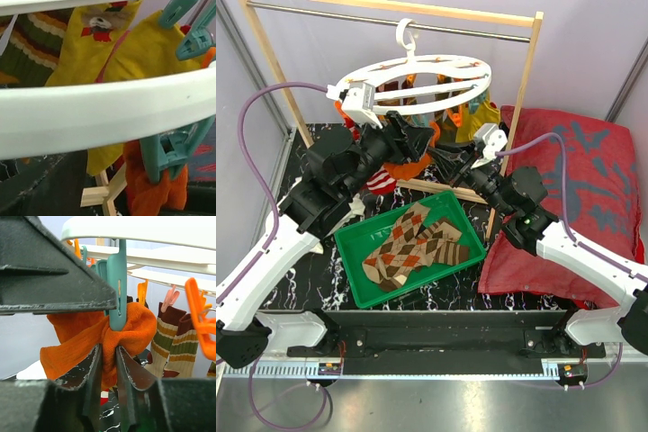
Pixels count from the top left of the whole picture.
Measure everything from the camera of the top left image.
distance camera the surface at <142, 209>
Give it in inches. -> 6.0 in
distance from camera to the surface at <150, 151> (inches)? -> 5.6 in
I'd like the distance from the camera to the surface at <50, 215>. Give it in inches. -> 4.0 in
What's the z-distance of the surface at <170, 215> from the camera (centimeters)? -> 16.4 cm
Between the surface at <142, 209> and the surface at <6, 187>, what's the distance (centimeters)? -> 7.4 cm
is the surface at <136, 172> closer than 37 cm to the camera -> yep
